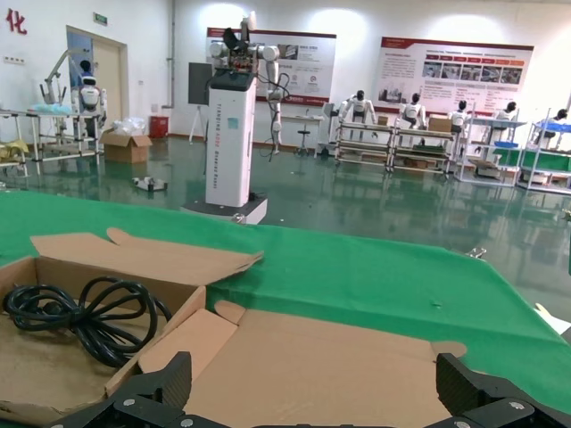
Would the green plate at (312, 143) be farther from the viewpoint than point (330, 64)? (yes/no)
no green plate visible
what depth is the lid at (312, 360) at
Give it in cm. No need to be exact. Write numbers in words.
thirty-seven centimetres
